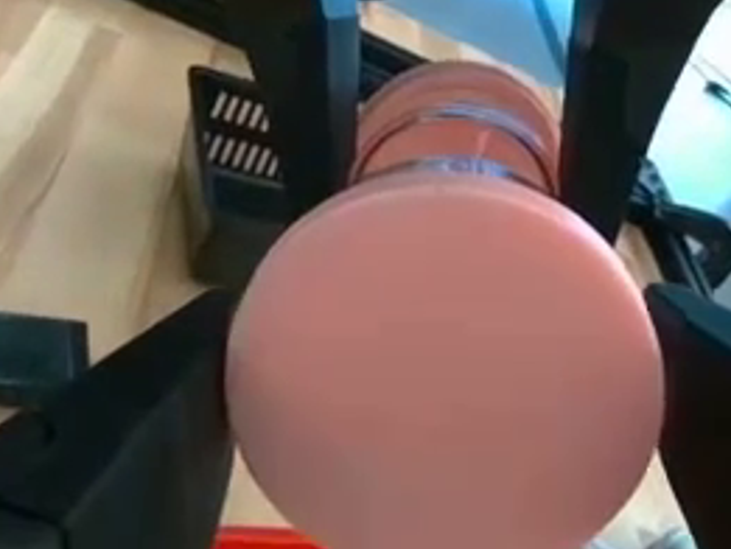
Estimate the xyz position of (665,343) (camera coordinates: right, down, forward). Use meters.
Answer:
(0.032, 0.007, 0.098)

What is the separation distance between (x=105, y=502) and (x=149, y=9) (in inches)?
21.63

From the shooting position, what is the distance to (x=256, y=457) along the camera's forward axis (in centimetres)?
9.7

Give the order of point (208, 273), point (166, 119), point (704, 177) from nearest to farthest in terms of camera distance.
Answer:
1. point (208, 273)
2. point (166, 119)
3. point (704, 177)

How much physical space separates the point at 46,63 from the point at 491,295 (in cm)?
44.5

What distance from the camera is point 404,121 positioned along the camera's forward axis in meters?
0.148

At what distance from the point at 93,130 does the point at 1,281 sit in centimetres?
12.1

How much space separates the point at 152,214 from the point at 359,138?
30.1 cm

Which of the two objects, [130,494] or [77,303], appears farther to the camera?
[77,303]

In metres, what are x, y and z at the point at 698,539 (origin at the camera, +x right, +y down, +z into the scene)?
(0.034, 0.027, 0.096)

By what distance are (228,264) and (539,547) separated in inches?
12.88

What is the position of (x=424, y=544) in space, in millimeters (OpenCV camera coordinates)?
(6, 28, 100)

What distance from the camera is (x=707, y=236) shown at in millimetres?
667

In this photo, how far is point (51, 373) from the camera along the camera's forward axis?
0.328 m

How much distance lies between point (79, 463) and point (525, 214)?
4.5 centimetres

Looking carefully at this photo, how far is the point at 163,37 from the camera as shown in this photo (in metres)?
0.556

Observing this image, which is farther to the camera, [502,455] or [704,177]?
[704,177]

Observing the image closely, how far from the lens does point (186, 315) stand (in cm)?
9.8

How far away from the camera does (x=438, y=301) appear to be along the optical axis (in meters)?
0.090

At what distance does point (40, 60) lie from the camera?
0.478m

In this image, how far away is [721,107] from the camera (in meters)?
3.756

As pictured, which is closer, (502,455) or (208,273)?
(502,455)

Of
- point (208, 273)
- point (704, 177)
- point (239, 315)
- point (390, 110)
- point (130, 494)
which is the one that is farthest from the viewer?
point (704, 177)
